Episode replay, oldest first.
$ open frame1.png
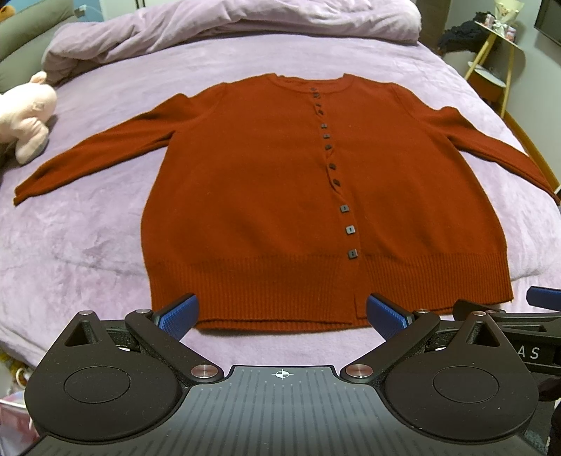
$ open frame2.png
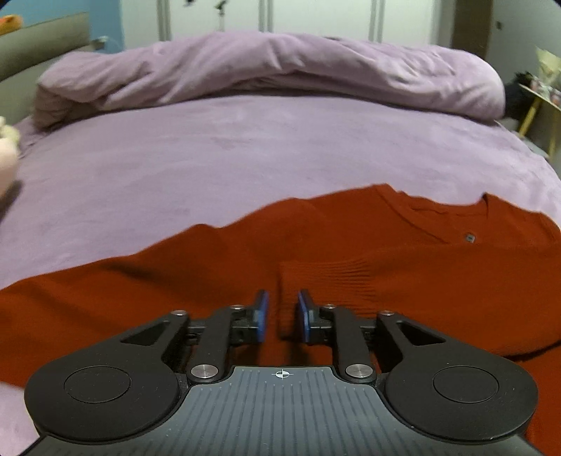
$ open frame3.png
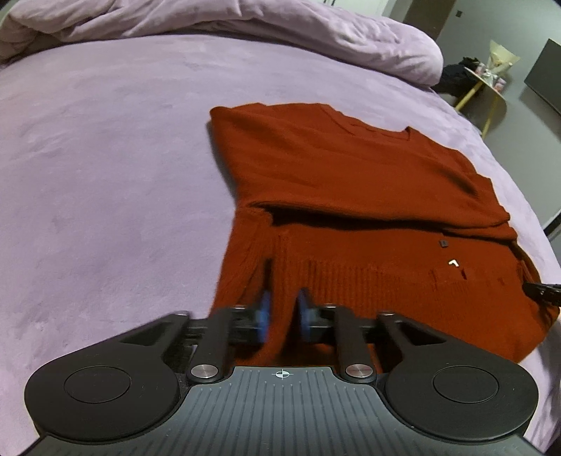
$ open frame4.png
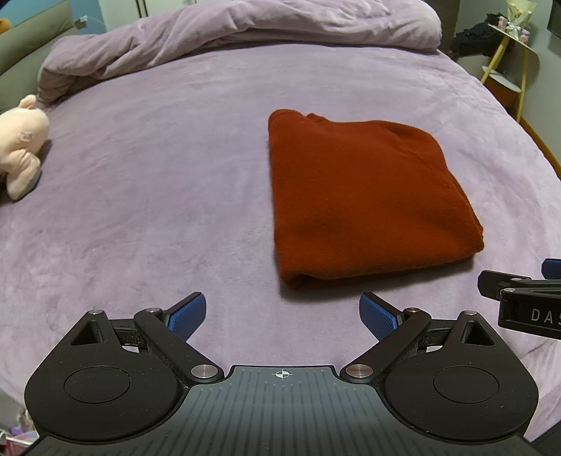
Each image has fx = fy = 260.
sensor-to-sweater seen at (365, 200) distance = 9 inches
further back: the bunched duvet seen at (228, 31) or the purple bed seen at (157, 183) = The bunched duvet
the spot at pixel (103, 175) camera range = 14 inches
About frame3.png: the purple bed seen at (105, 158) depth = 8 inches
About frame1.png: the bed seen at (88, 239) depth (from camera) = 11 inches
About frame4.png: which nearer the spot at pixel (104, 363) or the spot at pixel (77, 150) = The spot at pixel (104, 363)
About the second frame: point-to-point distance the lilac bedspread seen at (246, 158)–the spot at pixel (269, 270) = 8 inches
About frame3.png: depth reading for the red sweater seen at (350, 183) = 9 inches
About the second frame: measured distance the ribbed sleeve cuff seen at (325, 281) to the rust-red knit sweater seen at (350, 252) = 2 inches
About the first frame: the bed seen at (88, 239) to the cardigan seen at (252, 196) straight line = 9 inches
